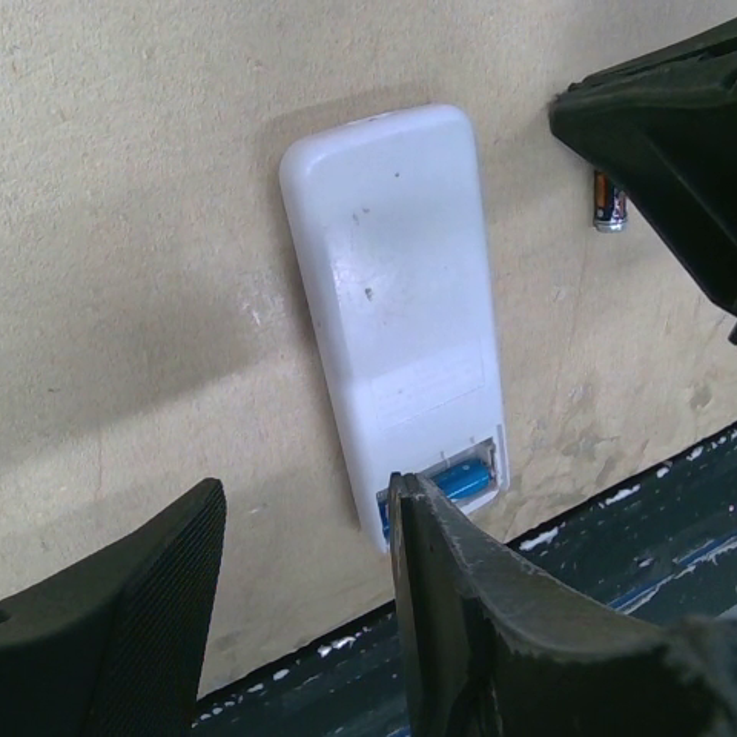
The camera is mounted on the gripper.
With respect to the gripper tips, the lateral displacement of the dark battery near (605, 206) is 9.4 centimetres right.
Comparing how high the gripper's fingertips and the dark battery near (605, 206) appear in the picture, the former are lower.
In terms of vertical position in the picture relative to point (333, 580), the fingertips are further up.
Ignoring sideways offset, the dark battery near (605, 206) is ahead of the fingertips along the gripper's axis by 10.9 centimetres.
